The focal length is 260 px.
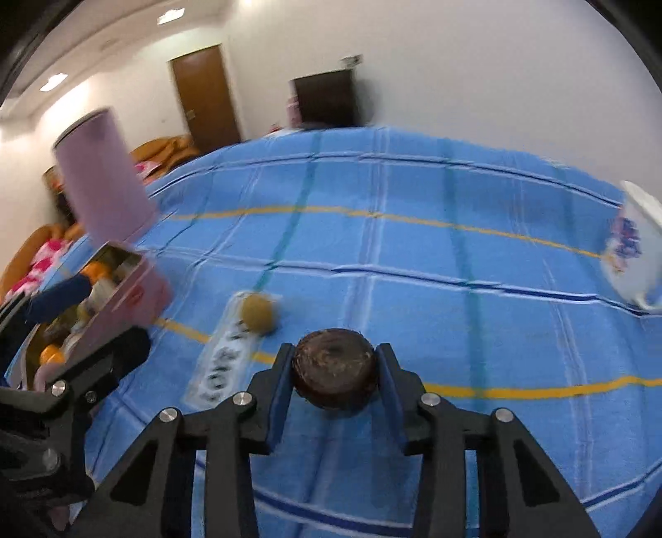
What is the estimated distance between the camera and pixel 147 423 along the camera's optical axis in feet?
0.385

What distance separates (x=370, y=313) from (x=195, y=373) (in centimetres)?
12.4

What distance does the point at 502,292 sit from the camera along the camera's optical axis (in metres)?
0.157

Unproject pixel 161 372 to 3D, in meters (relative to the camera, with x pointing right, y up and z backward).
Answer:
(-0.126, -0.064, -0.146)

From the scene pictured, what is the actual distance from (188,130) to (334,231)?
14.422 ft

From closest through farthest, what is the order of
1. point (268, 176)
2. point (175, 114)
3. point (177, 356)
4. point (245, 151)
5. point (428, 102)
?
point (177, 356) < point (268, 176) < point (245, 151) < point (428, 102) < point (175, 114)

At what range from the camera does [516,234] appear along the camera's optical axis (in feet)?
0.665

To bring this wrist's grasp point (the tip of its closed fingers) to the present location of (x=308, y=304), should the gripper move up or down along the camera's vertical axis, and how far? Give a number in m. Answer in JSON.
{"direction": "up", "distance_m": 0.023}

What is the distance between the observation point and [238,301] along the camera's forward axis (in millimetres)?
186

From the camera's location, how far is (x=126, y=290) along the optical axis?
0.152m

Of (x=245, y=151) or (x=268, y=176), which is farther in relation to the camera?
(x=245, y=151)

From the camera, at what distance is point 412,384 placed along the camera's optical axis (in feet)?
0.282

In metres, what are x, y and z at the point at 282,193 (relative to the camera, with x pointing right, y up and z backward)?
(-0.059, 0.104, -0.275)

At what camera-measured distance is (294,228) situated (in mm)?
241

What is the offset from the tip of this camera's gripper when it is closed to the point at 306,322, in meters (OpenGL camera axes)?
(-0.019, 0.012, -0.034)

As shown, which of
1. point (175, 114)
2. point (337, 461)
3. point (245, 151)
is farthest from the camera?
point (175, 114)

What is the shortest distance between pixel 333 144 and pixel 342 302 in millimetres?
213

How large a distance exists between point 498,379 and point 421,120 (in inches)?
59.69

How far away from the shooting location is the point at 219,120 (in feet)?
10.539

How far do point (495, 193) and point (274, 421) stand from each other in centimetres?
27.8

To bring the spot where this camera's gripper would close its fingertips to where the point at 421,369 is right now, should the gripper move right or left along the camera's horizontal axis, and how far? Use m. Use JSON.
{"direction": "right", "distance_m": 0.047}

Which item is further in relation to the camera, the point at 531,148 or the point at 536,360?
the point at 531,148

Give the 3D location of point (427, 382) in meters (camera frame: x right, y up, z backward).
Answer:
(0.050, -0.053, -0.123)

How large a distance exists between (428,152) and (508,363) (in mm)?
230

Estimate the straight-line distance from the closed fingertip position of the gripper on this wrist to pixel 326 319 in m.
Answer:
0.035

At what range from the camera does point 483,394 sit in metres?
0.112

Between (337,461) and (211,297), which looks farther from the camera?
(211,297)
